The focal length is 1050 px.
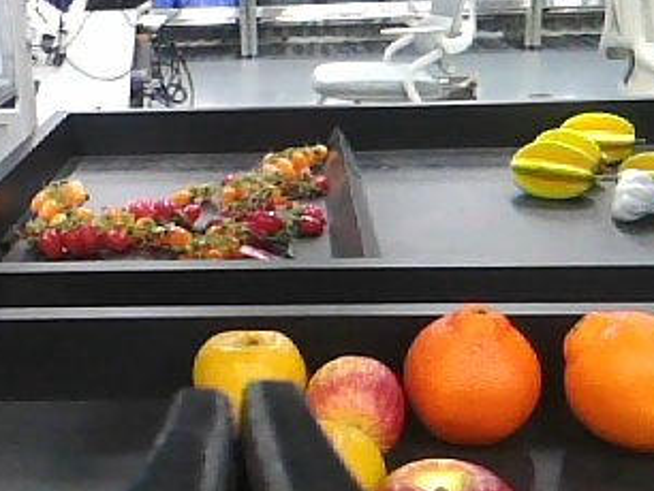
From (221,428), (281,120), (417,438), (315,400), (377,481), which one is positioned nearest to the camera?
(221,428)

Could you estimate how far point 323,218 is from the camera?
49.18 inches

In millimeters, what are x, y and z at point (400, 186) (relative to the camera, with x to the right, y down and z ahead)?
(98, -79, 1428)

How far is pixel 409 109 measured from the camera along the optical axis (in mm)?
1612

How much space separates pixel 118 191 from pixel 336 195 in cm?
31.4

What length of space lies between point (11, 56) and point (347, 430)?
3.340 ft

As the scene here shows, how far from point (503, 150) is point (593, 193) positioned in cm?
25.1

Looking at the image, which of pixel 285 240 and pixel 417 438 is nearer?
pixel 417 438

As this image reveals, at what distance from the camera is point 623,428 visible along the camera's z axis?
2.385ft

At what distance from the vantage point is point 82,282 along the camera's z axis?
0.904 m

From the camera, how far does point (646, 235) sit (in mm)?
1218

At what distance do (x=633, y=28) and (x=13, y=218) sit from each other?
2401mm

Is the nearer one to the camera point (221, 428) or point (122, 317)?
point (221, 428)

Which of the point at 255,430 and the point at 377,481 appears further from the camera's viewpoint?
the point at 377,481

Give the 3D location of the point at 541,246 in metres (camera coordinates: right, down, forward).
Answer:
(0.233, 0.001, 1.184)

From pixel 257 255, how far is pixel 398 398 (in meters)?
0.387

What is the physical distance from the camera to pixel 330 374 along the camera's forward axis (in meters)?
0.726

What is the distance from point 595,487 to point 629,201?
608 mm

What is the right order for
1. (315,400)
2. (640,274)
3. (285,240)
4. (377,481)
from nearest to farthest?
(377,481), (315,400), (640,274), (285,240)

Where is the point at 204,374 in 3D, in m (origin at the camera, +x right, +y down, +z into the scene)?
(-0.087, 0.091, 0.742)

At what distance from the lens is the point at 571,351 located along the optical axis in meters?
0.754

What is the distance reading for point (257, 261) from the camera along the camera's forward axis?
3.036ft

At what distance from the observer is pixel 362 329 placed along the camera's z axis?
805 mm
